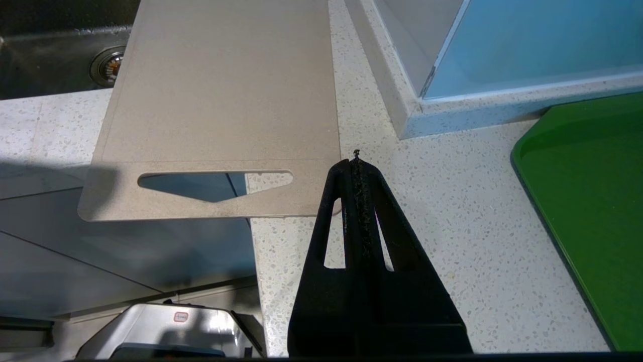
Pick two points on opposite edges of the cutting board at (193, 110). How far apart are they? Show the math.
Actual span ≈ 24.7 cm
Opposite edges: (107, 110), (335, 110)
Apparent span = 335 − 107 = 228 px
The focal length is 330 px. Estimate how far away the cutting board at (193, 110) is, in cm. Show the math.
Distance = focal length × actual span / apparent span = 330 × 24.7 / 228 = 35.8 cm
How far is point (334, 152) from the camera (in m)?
0.34
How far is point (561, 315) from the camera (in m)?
0.28
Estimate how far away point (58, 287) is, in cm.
69.8
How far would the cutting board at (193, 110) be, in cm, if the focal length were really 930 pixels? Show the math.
Distance = focal length × actual span / apparent span = 930 × 24.7 / 228 = 100.8 cm
